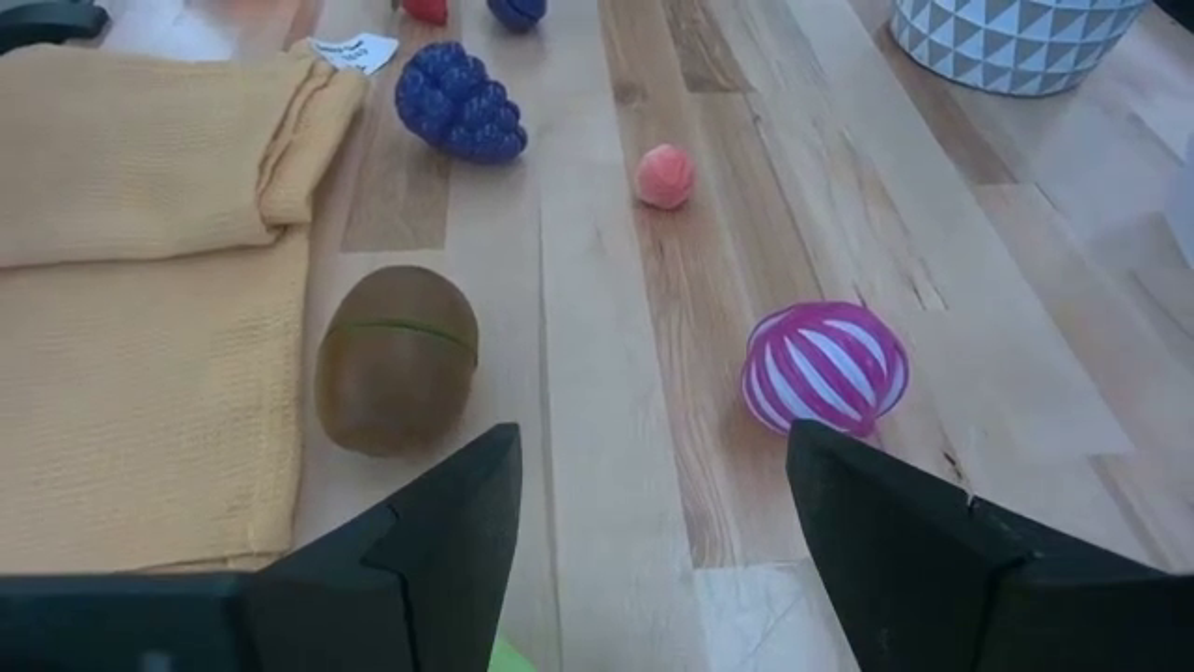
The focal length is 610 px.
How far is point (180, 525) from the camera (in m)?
0.185
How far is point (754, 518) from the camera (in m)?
0.207
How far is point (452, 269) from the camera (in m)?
0.264
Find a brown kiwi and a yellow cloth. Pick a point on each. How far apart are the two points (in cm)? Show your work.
Brown kiwi: pixel (396, 355), depth ≈ 18.7 cm
Yellow cloth: pixel (150, 308), depth ≈ 23.6 cm
Difference across the image ≈ 11.5 cm
Depth difference = 23.6 - 18.7 = 4.9 cm
Straight-line distance = sqrt(difference across the image^2 + depth difference^2) = sqrt(11.5^2 + 4.9^2) = 12.5 cm
